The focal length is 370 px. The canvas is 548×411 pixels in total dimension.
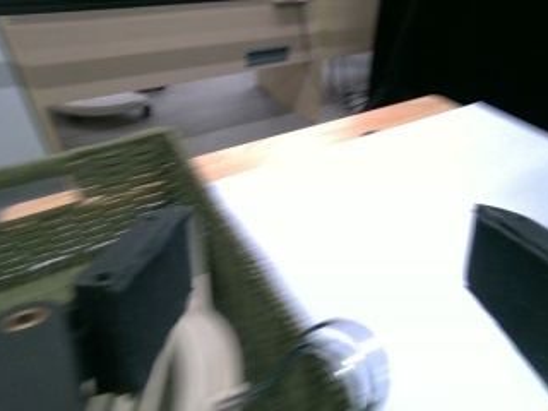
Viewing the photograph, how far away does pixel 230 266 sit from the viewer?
268mm

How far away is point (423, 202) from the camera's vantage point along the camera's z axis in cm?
46.3

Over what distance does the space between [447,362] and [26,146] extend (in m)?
1.459

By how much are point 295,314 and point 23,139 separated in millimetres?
1421

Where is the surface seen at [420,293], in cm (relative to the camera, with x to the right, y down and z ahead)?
(14.3, 8.6, 35.5)

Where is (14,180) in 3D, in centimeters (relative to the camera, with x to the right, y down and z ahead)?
(-20.5, -2.0, 30.2)

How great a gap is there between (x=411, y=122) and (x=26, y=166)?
0.561m

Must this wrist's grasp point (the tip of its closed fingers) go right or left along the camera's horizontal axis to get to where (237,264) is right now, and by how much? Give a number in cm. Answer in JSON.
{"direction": "left", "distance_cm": 3.9}

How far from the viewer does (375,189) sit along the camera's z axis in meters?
0.485

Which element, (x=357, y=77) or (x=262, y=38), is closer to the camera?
(x=262, y=38)

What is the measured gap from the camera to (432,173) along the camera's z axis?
20.32 inches

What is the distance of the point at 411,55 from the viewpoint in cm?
149.1

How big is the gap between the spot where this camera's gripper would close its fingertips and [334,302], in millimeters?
250

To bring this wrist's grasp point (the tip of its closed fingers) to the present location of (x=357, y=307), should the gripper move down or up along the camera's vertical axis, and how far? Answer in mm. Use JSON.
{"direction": "down", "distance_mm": 87}

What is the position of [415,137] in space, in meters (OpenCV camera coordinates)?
(0.232, -0.111, 0.597)

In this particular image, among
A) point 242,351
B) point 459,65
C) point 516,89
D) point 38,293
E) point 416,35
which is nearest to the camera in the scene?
point 242,351

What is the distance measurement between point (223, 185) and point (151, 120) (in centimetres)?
159.0

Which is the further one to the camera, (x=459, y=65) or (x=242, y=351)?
(x=459, y=65)

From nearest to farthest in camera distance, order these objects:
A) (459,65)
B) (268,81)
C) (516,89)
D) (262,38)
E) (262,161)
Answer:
(262,161)
(516,89)
(459,65)
(262,38)
(268,81)

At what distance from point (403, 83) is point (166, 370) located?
5.204 ft

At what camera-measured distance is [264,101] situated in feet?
6.999

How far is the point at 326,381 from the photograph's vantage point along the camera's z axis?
17.4 centimetres

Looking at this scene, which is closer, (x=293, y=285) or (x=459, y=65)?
(x=293, y=285)

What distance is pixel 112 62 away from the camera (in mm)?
1338

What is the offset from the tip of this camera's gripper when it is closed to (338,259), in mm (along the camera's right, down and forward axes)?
(53, 49, 274)

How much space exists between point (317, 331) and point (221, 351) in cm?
13.2

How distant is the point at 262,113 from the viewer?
2.017 m
